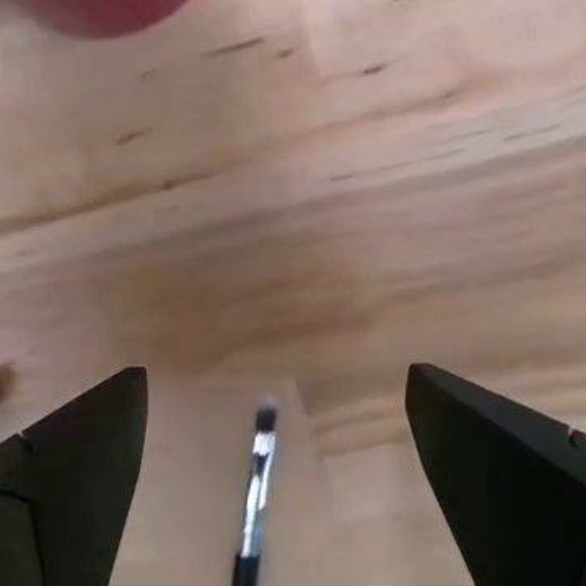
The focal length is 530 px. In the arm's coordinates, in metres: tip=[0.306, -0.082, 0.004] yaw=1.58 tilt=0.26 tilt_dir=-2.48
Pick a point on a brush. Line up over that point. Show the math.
Brush: pixel (256, 487)
Spot straight below the gripper: (292, 359)
Gap right in the picture ≈ -0.008 m
Gap up in the picture ≈ -0.034 m
Picture right, in the arm's axes = (cos(yaw), sin(yaw)) = (cos(1.58), sin(1.58)) = (-0.009, 1.000)
Picture up, in the arm's axes = (-sin(yaw), cos(yaw)) = (-1.000, -0.009)
Move = gap right × picture right + gap up × picture up = -0.008 × (-0.009, 1.000) + (-0.034) × (-1.000, -0.009) = (0.034, -0.008) m
Target = tip + move = (0.306, -0.082) + (0.034, -0.008) = (0.340, -0.090) m
Distance to move = √(0.034² + (-0.008)²) = 0.035 m
Lined up to begin with (within 0.02 m)? 0.035 ≥ 0.02, so no
